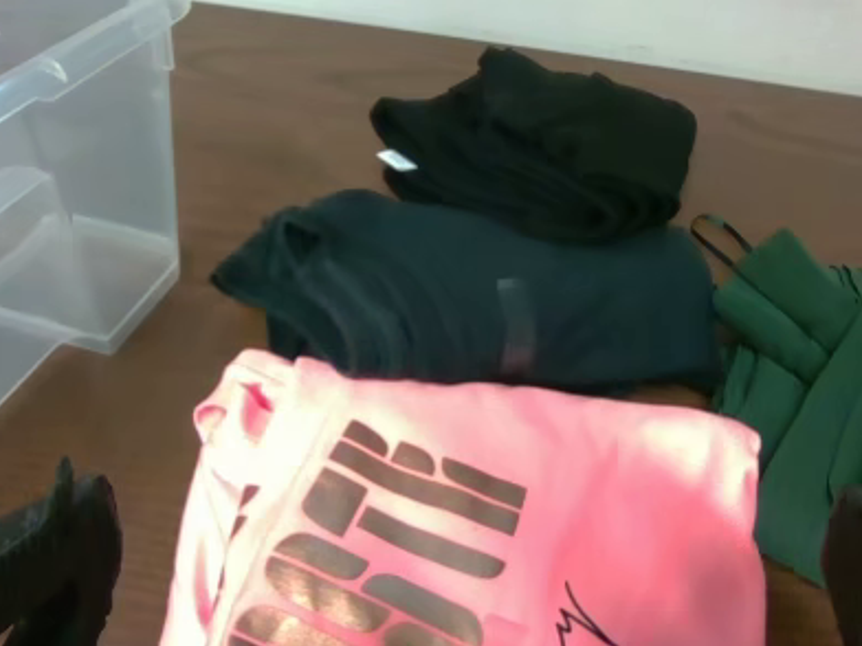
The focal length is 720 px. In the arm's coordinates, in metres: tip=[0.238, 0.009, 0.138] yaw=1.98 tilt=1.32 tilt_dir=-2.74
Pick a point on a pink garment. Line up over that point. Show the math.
Pink garment: pixel (440, 530)
Spot straight below the gripper: below the picture
Offset right in the picture ≈ -0.003 m
Offset up in the picture ≈ 0.063 m
Picture right, in the arm's axes = (cos(yaw), sin(yaw)) = (cos(1.98), sin(1.98)) = (-0.398, 0.917)
Picture up, in the arm's axes = (-sin(yaw), cos(yaw)) = (-0.917, -0.398)
Move = offset right × picture right + offset up × picture up = -0.003 × (-0.398, 0.917) + 0.063 × (-0.917, -0.398) = (-0.057, -0.028) m
New position = tip + move = (0.238, 0.009) + (-0.057, -0.028) = (0.181, -0.019) m
Length of the move = √((-0.057)² + (-0.028)²) = 0.064 m
Lined up before the move (within 0.02 m)? 0.064 ≥ 0.02, so no
